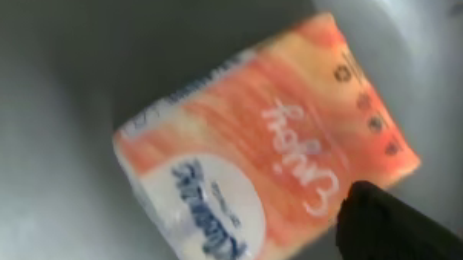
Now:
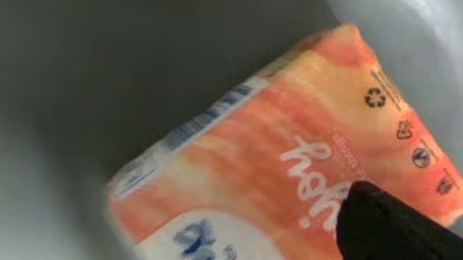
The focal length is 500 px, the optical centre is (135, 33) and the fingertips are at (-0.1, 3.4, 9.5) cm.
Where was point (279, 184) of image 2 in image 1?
[259, 136]
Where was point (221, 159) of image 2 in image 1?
[213, 113]
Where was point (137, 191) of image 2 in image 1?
[142, 134]
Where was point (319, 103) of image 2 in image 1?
[297, 74]
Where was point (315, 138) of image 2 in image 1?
[291, 102]
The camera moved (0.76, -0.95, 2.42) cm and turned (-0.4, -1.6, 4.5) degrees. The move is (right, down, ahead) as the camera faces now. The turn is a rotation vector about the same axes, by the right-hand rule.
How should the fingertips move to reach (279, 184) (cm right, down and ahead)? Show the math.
In image 1: (259, 136)
Lens distortion: small
Corrected for the turn = (259, 136) rotated by (0.4, 1.6, -4.5) degrees = (281, 122)
Shift in y = 122 − 184 = -62 px
Pixels from centre = 122 − 33 = 89 px
Depth = (focal length × move down − pixels from centre × move ahead) / shift = (500 × (-0.95) − 89 × 2.42) / (-62) = (-475 − 215.38) / (-62) = -690.38 / (-62) = 11.1 cm
Right of the camera = (x − centre x) × depth / focal length = (279 − 135) × 11.1 / 500 = 3.2 cm
Down from the camera = (y − centre y) × depth / focal length = (184 − 33) × 11.1 / 500 = 3.4 cm
Offset = (right, down, depth) − fingertips = (3.2, 3.4, 11.1) − (-0.1, 3.4, 9.5) = (3.3, 0.0, 1.6) cm
Is that point where the fingertips would close? maybe
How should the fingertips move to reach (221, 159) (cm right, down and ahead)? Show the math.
In image 1: (213, 113)
Lens distortion: small
Corrected for the turn = (213, 113) rotated by (0.4, 1.6, -4.5) degrees = (233, 103)
Shift in y = 103 − 159 = -56 px
Pixels from centre = 103 − 33 = 70 px
Depth = (focal length × move down − pixels from centre × move ahead) / shift = (500 × (-0.95) − 70 × 2.42) / (-56) = (-475 − 169.4) / (-56) = -644.4 / (-56) = 11.5 cm
Right of the camera = (x − centre x) × depth / focal length = (221 − 135) × 11.5 / 500 = 2.0 cm
Down from the camera = (y − centre y) × depth / focal length = (159 − 33) × 11.5 / 500 = 2.9 cm
Offset = (right, down, depth) − fingertips = (2.0, 2.9, 11.5) − (-0.1, 3.4, 9.5) = (2.1, -0.5, 2.0) cm
Is that point where the fingertips would close? no
